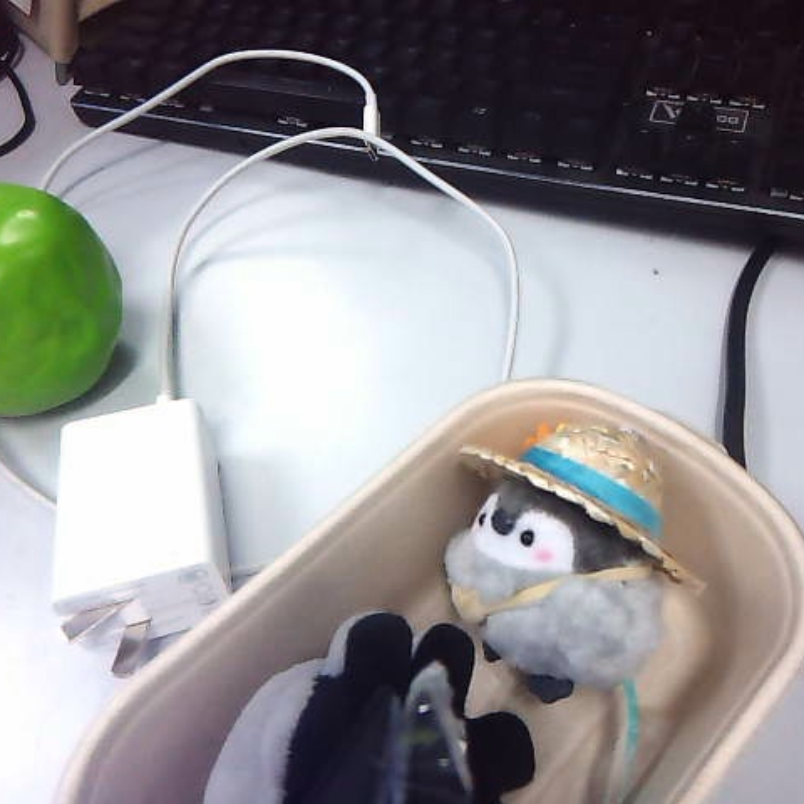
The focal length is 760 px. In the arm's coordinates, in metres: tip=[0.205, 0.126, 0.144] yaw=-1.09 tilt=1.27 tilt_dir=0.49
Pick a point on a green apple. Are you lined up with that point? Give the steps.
Green apple: at (20, 275)
Spot straight below the gripper: below the picture
Error right in the picture ≈ -0.141 m
Error up in the picture ≈ 0.155 m
Picture right, in the arm's axes = (cos(yaw), sin(yaw)) = (cos(-1.09), sin(-1.09)) = (0.462, -0.887)
Picture up, in the arm's axes = (-sin(yaw), cos(yaw)) = (0.887, 0.462)
Move = error right · picture right + error up · picture up = -0.141 · (0.462, -0.887) + 0.155 · (0.887, 0.462) = (0.072, 0.197) m
New position = tip + move = (0.205, 0.126) + (0.072, 0.197) = (0.277, 0.323) m
Distance to move = √(0.072² + 0.197²) = 0.210 m
Lined up (within 0.02 m)? 0.210 ≥ 0.02, so no
